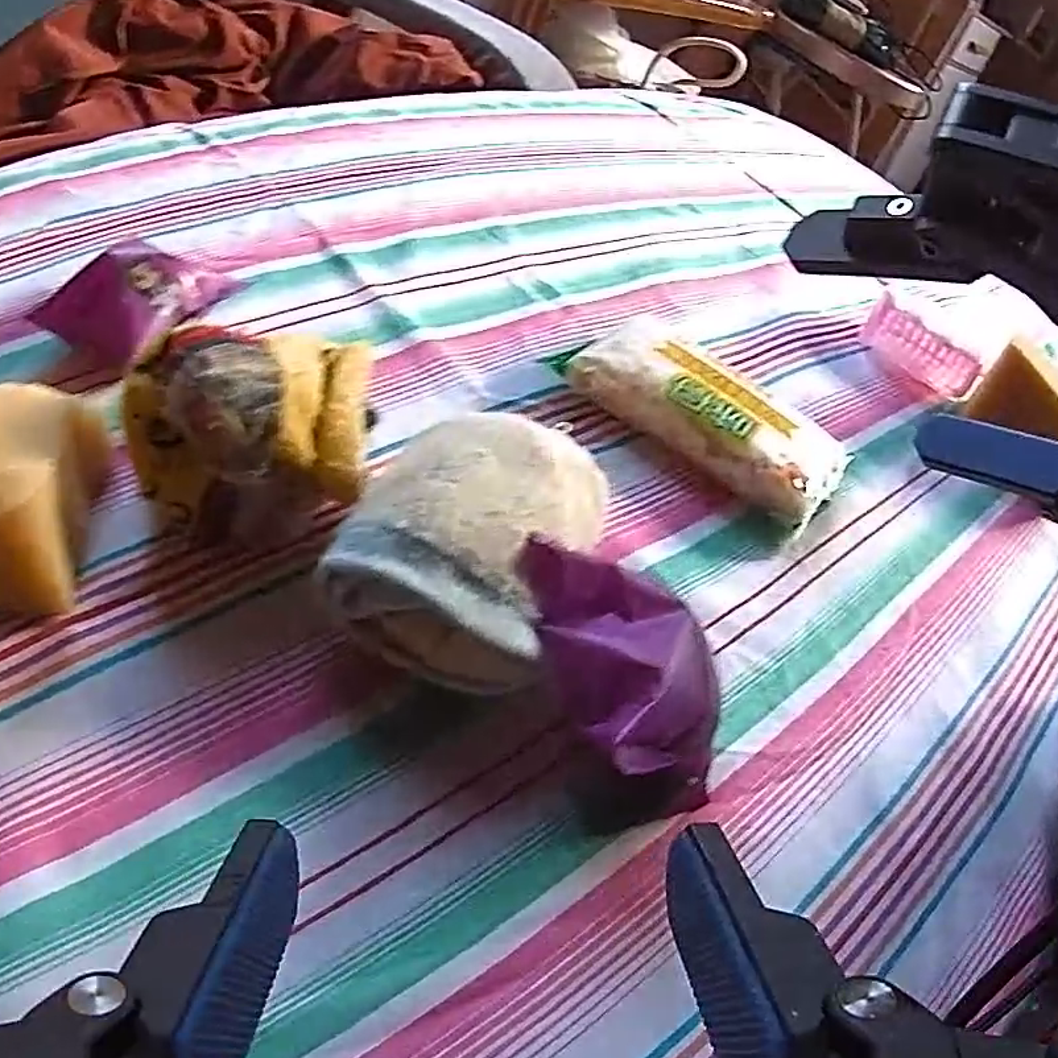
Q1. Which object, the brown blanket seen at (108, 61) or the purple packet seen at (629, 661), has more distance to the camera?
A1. The brown blanket.

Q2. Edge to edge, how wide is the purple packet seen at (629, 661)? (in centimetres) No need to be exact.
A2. 4 centimetres.

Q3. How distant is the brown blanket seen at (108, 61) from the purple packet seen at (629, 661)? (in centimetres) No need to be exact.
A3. 51 centimetres.

